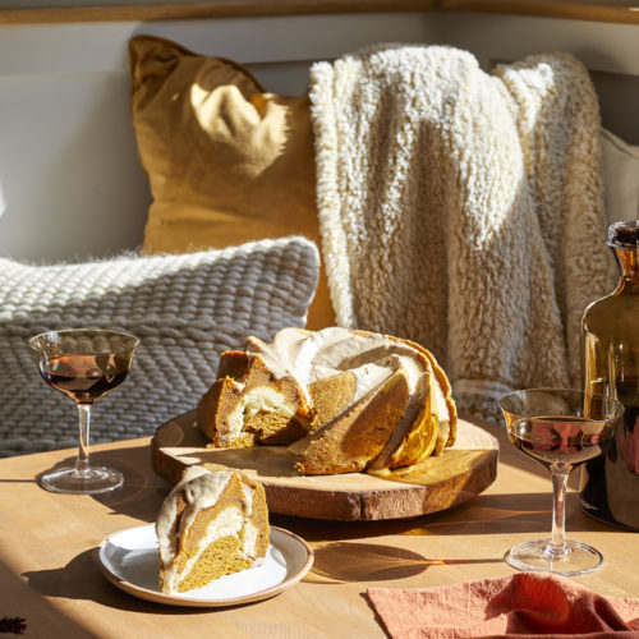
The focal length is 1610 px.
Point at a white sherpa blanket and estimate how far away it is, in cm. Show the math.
Pixel: (464, 208)
Endpoints: (395, 45), (536, 385)
Size in pixels = sqrt((536 - 395)^2 + (385 - 45)^2) = 368 px
Actual size: about 50.7 cm
Distance from the camera = focal length * actual size / size in pixels = 1610 * 50.7 / 368 = 221.8 cm
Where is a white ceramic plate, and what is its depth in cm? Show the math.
Pixel: (225, 591)
Endpoints: (97, 562), (304, 573)
Size in pixels = sqrt((304 - 97)^2 + (573 - 562)^2) = 207 px
Actual size: about 16.8 cm
Distance from the camera = focal length * actual size / size in pixels = 1610 * 16.8 / 207 = 130.7 cm
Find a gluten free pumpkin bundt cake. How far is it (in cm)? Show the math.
Pixel: (332, 399)
Endpoints: (205, 394), (455, 409)
Size in pixels = sqrt((455 - 205)^2 + (409 - 394)^2) = 250 px
Actual size: about 23.6 cm
Distance from the camera = focal length * actual size / size in pixels = 1610 * 23.6 / 250 = 152.0 cm
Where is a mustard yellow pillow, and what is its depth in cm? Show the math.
Pixel: (221, 156)
Endpoints: (139, 36), (334, 322)
Size in pixels = sqrt((334 - 139)^2 + (322 - 36)^2) = 346 px
Actual size: about 48.4 cm
Distance from the camera = focal length * actual size / size in pixels = 1610 * 48.4 / 346 = 225.2 cm
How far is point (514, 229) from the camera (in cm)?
217.8
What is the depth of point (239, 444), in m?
1.518
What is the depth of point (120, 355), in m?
1.504
